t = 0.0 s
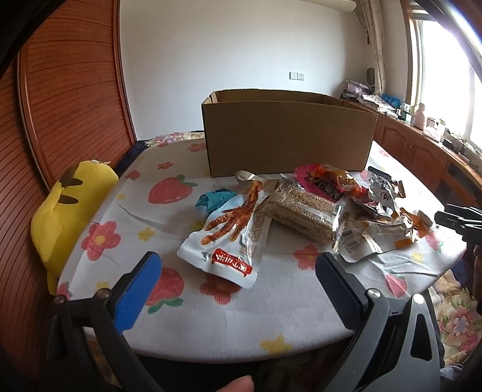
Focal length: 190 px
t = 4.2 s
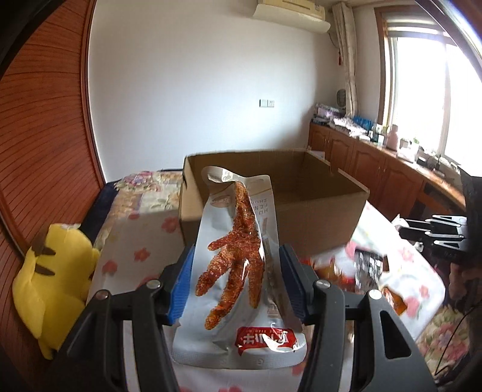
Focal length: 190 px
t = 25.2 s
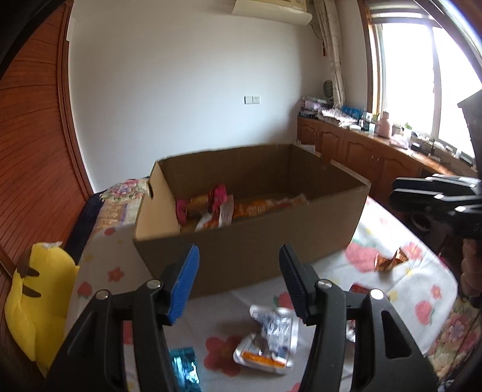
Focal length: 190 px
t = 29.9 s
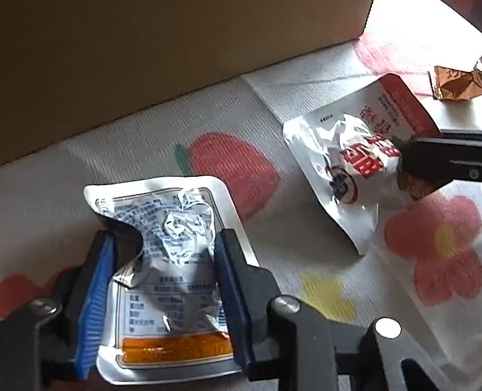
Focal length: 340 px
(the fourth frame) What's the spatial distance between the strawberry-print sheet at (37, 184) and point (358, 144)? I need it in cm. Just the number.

15.1

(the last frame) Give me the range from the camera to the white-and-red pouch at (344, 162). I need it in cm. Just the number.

14.6

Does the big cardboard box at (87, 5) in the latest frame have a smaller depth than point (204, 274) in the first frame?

Yes

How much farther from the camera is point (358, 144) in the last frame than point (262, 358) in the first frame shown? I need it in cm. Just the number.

5.0

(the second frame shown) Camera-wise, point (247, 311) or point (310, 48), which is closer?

point (247, 311)

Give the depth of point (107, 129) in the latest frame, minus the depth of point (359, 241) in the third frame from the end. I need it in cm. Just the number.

-17.1

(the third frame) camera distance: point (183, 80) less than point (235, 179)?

No

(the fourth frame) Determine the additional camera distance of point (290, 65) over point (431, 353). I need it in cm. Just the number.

8.0

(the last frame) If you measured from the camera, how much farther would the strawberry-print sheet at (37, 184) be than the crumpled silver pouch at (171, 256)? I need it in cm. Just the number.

3.0

